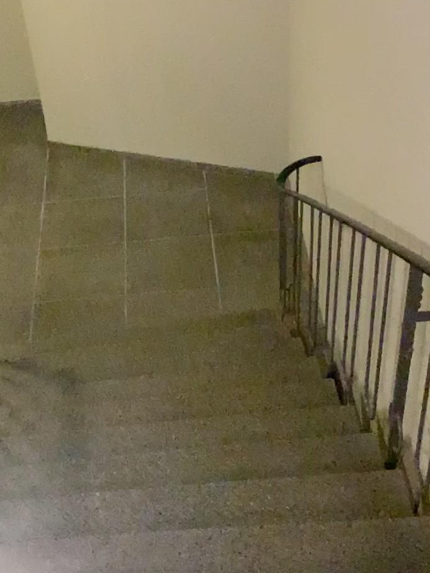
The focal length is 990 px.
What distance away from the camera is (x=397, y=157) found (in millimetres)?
3479

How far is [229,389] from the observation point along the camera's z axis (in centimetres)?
439

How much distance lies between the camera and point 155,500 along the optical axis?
10.8 feet

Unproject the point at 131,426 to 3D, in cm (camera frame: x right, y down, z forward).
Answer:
(-34, 57, 403)

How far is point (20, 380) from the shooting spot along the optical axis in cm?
473

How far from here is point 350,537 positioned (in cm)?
293

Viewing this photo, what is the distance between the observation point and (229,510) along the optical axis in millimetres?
3175

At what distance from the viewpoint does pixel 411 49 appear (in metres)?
3.23

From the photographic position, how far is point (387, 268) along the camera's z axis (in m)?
3.57

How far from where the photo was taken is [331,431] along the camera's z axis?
381 cm
